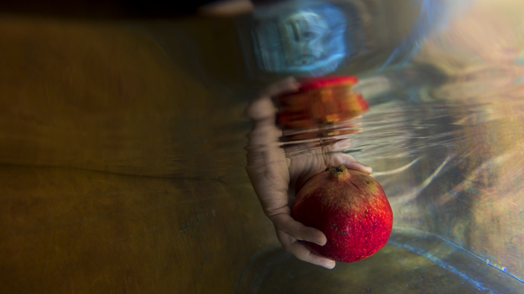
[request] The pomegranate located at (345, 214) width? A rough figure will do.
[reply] 9 cm
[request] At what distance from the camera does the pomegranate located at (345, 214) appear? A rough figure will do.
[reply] Maybe 28 cm.
